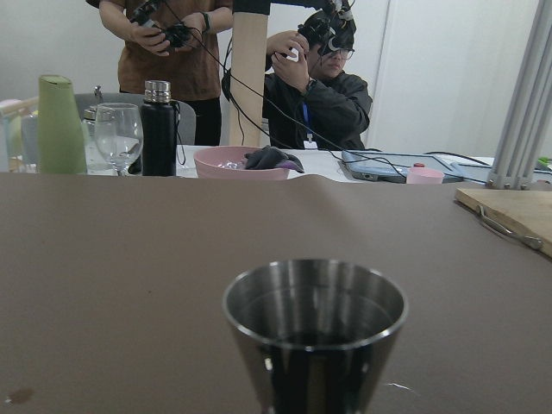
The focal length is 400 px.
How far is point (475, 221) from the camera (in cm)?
54.2
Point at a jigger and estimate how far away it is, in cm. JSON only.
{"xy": [316, 323], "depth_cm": 11.6}
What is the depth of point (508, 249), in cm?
46.5
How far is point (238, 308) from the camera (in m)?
0.110
